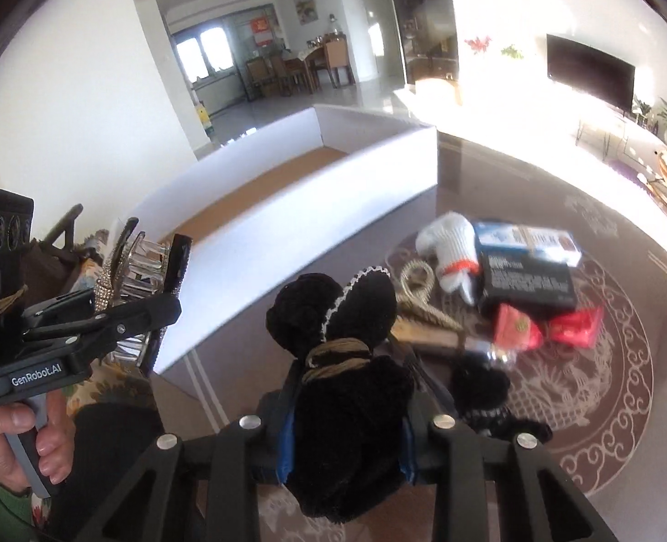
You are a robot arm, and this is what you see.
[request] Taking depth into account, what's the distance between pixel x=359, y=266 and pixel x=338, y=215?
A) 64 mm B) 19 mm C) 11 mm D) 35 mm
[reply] A
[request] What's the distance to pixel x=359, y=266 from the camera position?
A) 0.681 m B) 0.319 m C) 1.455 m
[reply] B
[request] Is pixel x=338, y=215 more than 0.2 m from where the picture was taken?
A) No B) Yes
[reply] B
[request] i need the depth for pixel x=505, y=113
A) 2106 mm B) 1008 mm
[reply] A
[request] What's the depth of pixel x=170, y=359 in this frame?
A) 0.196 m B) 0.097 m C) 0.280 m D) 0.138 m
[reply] C
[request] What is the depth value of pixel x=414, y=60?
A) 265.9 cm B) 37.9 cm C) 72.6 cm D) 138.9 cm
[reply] A
